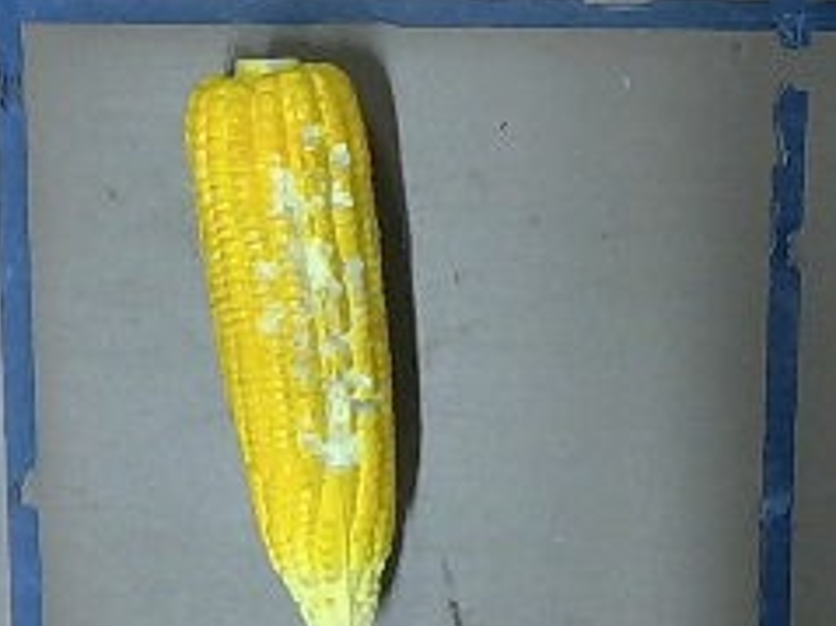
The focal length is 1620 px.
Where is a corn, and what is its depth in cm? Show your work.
Position in the image: (274, 131)
Opposite edges: (221, 370), (387, 347)
Size in pixels = sqrt((387 - 221)^2 + (370 - 347)^2) = 168 px
Real size: about 5.0 cm
Distance from the camera = focal length * real size / size in pixels = 1620 * 5.0 / 168 = 48.2 cm
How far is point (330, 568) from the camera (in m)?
0.493
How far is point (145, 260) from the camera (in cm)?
50.6
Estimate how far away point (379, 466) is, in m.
0.491
